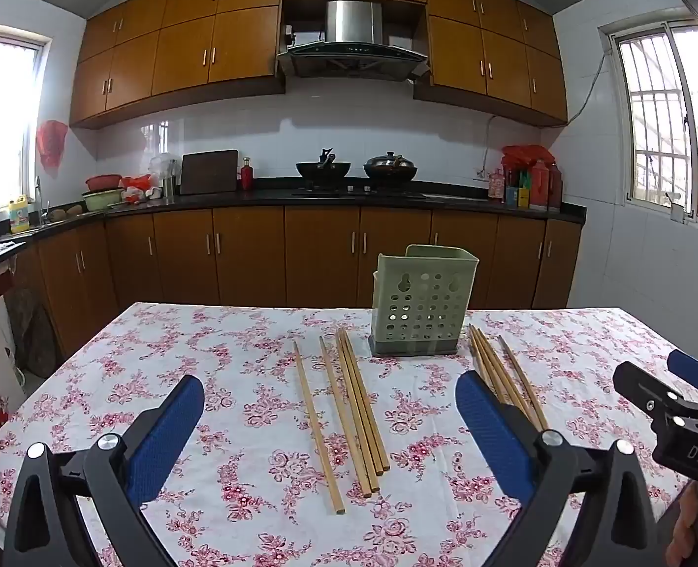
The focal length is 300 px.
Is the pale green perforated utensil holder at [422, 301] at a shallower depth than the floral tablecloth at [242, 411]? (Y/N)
N
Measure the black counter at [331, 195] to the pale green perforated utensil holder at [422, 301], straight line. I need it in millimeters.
approx 1233 millimeters
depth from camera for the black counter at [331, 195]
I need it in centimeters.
I'd estimate 150.7 centimeters.
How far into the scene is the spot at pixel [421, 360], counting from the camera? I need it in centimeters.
Roughly 39.9 centimeters from the viewpoint.
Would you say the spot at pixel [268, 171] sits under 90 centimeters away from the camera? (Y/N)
N
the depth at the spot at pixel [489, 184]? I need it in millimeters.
The camera is 1990 millimeters from the spot at pixel [489, 184].
